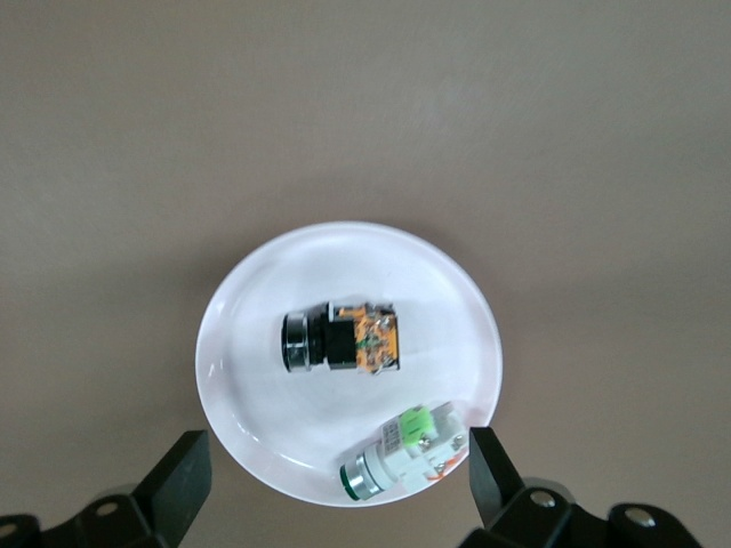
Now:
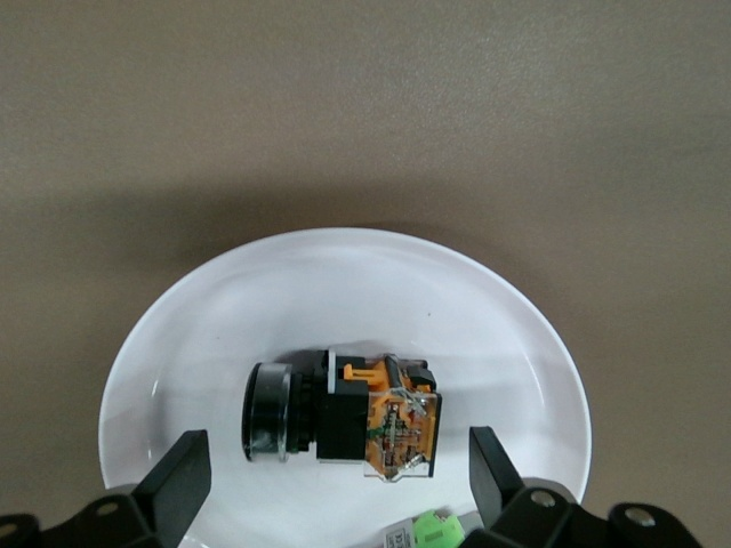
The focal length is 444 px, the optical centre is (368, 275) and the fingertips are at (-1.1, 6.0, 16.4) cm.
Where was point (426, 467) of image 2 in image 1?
[395, 363]
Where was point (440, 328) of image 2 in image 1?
[398, 282]
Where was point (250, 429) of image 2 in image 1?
[287, 354]
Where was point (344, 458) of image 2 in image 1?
[344, 362]
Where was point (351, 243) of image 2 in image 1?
[335, 234]
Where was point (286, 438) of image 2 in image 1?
[308, 356]
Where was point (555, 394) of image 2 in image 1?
[473, 314]
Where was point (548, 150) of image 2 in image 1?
[446, 165]
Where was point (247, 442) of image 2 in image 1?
[286, 361]
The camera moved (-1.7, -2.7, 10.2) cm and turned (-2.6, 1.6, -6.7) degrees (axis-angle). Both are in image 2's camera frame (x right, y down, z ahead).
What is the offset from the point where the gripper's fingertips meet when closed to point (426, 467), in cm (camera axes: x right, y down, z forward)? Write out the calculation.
Same point in image 1: (395, 363)
Lens distortion: small
Without the rotation = (395, 363) rotated by (2.6, -1.6, 6.7) degrees = (373, 344)
Parallax in y = 344 − 467 = -123 px
Pixels from centre = 344 − 275 = 69 px
Depth = (focal length × move down − pixels from centre × move ahead) ÷ parallax = (444 × (-2.7) − 69 × 10.2) ÷ (-123) = (-1198.8 − 703.8) ÷ (-123) = -1902.6 ÷ (-123) = 15.5 cm
Right of the camera = (x − centre x) × depth ÷ focal length = (426 − 368) × 15.5 ÷ 444 = 2.0 cm
Down from the camera = (y − centre y) × depth ÷ focal length = (467 − 275) × 15.5 ÷ 444 = 6.7 cm
Offset = (right, down, depth) − fingertips = (2.0, 6.7, 15.5) − (-1.1, 6.0, 16.4) = (3.1, 0.7, -0.9) cm
Is that point where the fingertips would close? maybe
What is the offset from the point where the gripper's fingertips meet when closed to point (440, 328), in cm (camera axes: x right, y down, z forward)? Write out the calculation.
Same point in image 1: (398, 282)
Lens distortion: small
Without the rotation = (398, 282) rotated by (2.6, -1.6, 6.7) degrees = (386, 265)
Parallax in y = 265 − 328 = -63 px
Pixels from centre = 265 − 275 = -10 px
Depth = (focal length × move down − pixels from centre × move ahead) ÷ parallax = (444 × (-2.7) − (-10) × 10.2) ÷ (-63) = (-1198.8 − (-102)) ÷ (-63) = -1096.8 ÷ (-63) = 17.4 cm
Right of the camera = (x − centre x) × depth ÷ focal length = (440 − 368) × 17.4 ÷ 444 = 2.8 cm
Down from the camera = (y − centre y) × depth ÷ focal length = (328 − 275) × 17.4 ÷ 444 = 2.1 cm
Offset = (right, down, depth) − fingertips = (2.8, 2.1, 17.4) − (-1.1, 6.0, 16.4) = (3.9, -3.9, 1.0) cm
Is that point where the fingertips would close? no
